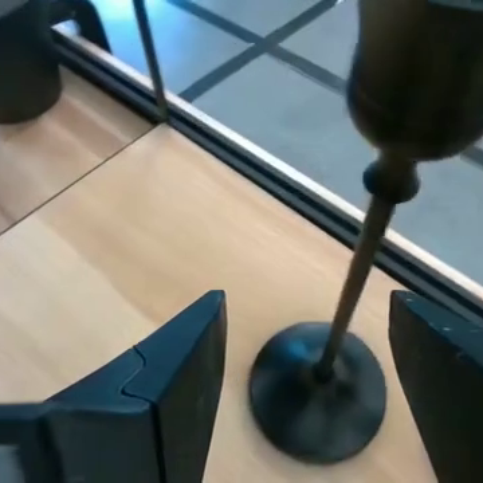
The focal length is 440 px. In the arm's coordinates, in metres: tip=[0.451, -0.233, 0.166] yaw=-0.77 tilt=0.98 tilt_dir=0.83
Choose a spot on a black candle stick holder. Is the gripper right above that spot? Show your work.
Black candle stick holder: pixel (317, 389)
Going straight down, the gripper lands at: (305, 428)
Gap right in the image ~ 0.007 m
Gap up in the image ~ 0.016 m
Image right, in the arm's axes = (cos(yaw), sin(yaw)) = (cos(-0.77), sin(-0.77)) = (0.718, -0.696)
Image up, in the arm's axes = (-sin(yaw), cos(yaw)) = (0.696, 0.718)
Move = gap right * image right + gap up * image up = 0.007 * (0.718, -0.696) + 0.016 * (0.696, 0.718) = (0.016, 0.007) m
Target = tip + move = (0.451, -0.233) + (0.016, 0.007) = (0.467, -0.226) m
Length of the move = sqrt(0.016**2 + 0.007**2) = 0.017 m
Lined up (within 0.02 m)? 0.017 < 0.02, so yes
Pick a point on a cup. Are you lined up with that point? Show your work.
Cup: pixel (447, 67)
Going straight down, the gripper lands at: (305, 428)
Gap right in the image ~ 0.014 m
Gap up in the image ~ 0.003 m
Image right, in the arm's axes = (cos(yaw), sin(yaw)) = (cos(-0.77), sin(-0.77)) = (0.718, -0.696)
Image up, in the arm's axes = (-sin(yaw), cos(yaw)) = (0.696, 0.718)
Move = gap right * image right + gap up * image up = 0.014 * (0.718, -0.696) + 0.003 * (0.696, 0.718) = (0.012, -0.008) m
Target = tip + move = (0.451, -0.233) + (0.012, -0.008) = (0.463, -0.241) m
Length of the move = sqrt(0.012**2 + (-0.008)**2) = 0.014 m
Lined up (within 0.02 m)? 0.014 < 0.02, so yes
